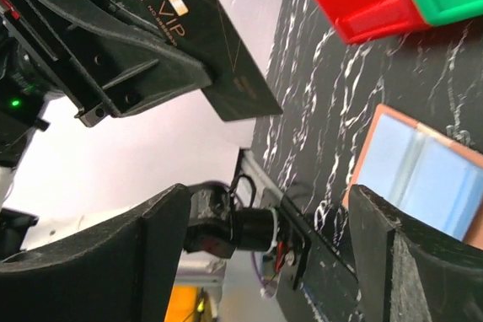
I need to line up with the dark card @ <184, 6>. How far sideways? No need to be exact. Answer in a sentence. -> Relative to the jaws, the side-to-side position of the dark card @ <184, 6> is 4 centimetres left.
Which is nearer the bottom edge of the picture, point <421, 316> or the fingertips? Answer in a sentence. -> Point <421, 316> is nearer the bottom of the picture than the fingertips.
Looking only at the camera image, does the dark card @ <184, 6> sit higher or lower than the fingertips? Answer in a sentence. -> In the camera image, the dark card @ <184, 6> appears higher than the fingertips.
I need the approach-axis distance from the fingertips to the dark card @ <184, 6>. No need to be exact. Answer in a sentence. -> To be level with the dark card @ <184, 6>, the gripper must still advance 9 centimetres.
